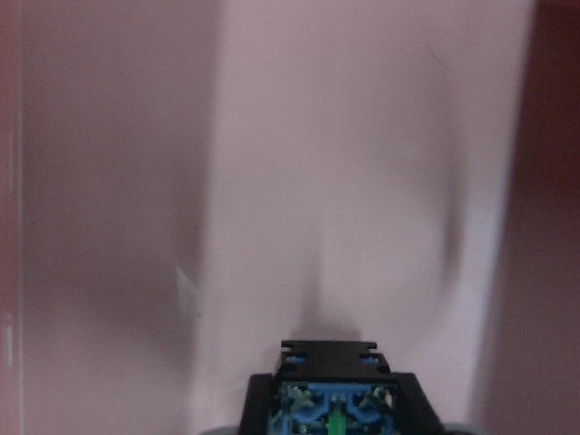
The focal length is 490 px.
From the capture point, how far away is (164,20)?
0.149 meters

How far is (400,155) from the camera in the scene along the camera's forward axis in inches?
6.25

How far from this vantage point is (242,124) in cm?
15.5

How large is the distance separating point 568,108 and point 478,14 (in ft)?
0.142

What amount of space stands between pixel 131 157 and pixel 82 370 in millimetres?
73

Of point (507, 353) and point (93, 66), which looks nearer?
point (93, 66)

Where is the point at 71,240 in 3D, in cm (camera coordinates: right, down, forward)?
(-7.0, 0.7, 15.7)

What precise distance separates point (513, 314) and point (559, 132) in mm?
64

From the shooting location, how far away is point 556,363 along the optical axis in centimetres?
17.4

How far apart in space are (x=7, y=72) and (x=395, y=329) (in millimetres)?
148

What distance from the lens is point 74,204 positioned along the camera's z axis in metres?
0.155

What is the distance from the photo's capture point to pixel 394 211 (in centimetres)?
16.2

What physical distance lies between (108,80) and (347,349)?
112mm

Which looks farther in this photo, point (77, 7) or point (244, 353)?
point (244, 353)

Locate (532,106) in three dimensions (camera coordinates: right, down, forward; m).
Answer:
(0.079, -0.036, 0.159)

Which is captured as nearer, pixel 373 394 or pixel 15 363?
pixel 373 394

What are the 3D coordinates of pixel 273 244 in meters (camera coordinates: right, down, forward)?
(-0.006, 0.009, 0.161)

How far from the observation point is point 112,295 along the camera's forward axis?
16.0cm

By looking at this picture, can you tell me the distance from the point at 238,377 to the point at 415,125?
10.4 cm

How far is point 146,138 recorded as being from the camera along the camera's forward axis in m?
0.153

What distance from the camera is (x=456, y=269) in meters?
0.166
